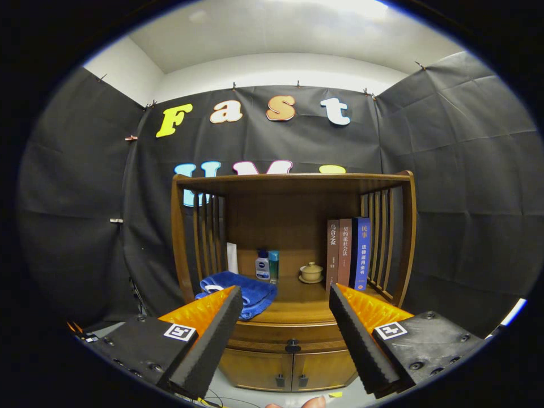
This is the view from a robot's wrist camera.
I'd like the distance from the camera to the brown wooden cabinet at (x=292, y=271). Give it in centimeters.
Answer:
67.4 cm
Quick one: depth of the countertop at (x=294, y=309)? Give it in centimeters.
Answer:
41.1 cm
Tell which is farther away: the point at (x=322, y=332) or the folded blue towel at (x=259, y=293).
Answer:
The folded blue towel at (x=259, y=293)
